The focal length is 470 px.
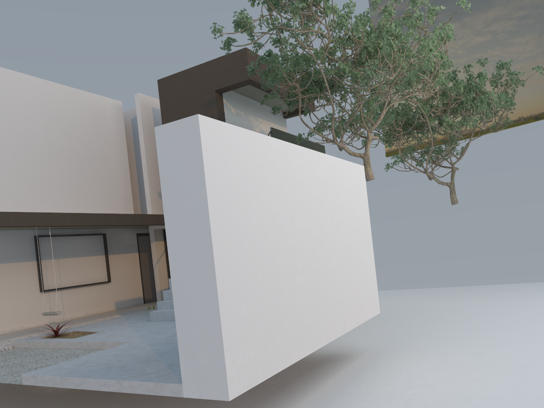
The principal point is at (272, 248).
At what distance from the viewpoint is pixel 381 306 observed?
12613 millimetres

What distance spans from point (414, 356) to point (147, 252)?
898 cm

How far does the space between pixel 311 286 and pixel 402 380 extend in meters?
1.83

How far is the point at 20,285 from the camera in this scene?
10.3 metres

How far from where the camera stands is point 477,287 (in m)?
14.4

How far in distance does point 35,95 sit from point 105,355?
7.99 meters

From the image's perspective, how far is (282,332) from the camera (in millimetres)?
4685

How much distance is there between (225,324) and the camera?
388cm

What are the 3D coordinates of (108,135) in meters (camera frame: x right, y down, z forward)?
(-4.47, -3.09, 12.83)

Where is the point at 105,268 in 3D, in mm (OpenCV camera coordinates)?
(-4350, 516, 12290)

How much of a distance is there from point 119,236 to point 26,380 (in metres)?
7.97

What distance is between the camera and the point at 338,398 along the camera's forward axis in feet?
18.2

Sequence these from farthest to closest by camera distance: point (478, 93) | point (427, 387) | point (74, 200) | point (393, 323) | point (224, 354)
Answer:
point (478, 93)
point (74, 200)
point (393, 323)
point (427, 387)
point (224, 354)

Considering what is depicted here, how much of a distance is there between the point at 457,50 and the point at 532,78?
334 centimetres

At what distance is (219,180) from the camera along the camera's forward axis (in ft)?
13.1

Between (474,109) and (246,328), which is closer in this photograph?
(246,328)

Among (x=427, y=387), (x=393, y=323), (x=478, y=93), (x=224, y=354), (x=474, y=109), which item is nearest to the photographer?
(x=224, y=354)

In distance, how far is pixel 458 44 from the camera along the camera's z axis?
19.3 m

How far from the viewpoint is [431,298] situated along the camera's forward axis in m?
13.1

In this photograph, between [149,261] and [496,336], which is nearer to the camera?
[496,336]

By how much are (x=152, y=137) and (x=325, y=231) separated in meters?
8.78

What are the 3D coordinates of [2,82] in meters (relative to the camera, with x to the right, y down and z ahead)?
(-5.95, -3.66, 10.36)
